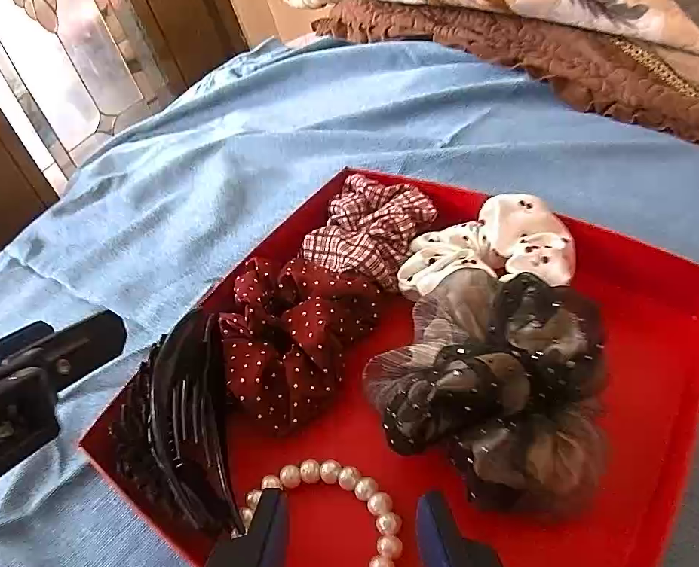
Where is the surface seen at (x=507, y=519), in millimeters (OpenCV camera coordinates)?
(62, 89, 154)

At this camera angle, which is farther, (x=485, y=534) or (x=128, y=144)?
(x=128, y=144)

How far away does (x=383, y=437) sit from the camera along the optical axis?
7.56 inches

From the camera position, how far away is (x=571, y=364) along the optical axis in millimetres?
150

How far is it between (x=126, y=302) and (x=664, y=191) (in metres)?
0.407

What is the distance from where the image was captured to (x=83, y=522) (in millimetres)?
187

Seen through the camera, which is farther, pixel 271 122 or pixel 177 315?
pixel 271 122

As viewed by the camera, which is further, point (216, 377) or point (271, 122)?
point (271, 122)

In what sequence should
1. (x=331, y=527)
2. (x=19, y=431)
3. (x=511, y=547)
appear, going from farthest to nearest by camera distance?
(x=331, y=527), (x=511, y=547), (x=19, y=431)

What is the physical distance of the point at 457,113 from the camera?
41.1 cm

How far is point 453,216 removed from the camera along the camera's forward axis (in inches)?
10.53

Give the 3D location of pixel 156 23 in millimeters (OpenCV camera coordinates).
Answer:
(-431, -627, 886)

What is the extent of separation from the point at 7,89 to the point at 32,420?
0.953m

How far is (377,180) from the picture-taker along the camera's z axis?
0.954 ft

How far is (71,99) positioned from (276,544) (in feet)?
3.383

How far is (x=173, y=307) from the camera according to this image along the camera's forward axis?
0.969 ft

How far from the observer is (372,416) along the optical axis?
200 mm

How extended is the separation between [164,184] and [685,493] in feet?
1.539

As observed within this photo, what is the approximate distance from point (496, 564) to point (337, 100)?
0.483 meters

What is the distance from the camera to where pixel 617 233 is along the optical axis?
21.0cm

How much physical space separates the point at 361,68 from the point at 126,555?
52.7cm

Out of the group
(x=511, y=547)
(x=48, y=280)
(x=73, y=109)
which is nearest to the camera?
(x=511, y=547)

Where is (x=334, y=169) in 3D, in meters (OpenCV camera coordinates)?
(-0.012, -0.096, 0.378)
